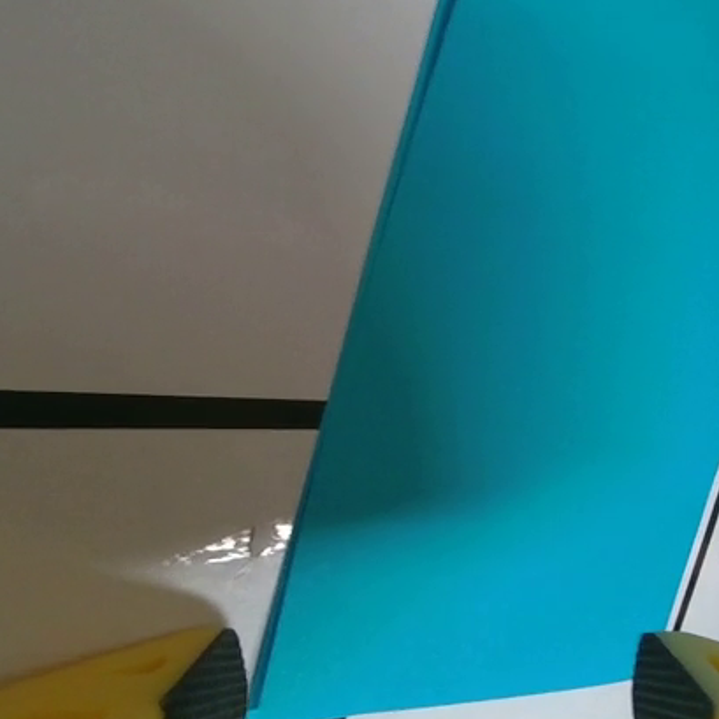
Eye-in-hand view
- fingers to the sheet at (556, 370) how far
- The separation between the fingertips and the sheet at (556, 370) measures 5.0 cm.
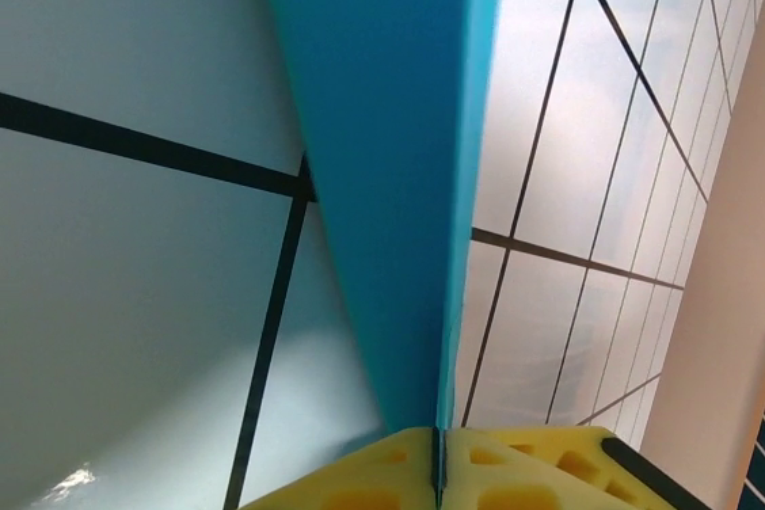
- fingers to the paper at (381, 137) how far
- The separation between the fingertips and the paper at (381, 137) measures 5.5 cm.
